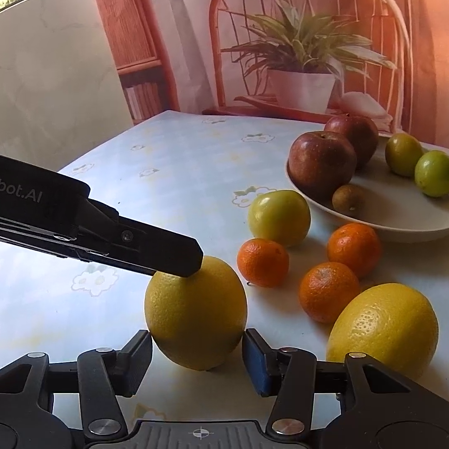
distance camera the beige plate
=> 24.5 centimetres
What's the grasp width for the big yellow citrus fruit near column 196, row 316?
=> 4.5 centimetres
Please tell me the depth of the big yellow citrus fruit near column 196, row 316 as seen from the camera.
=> 12.8 centimetres
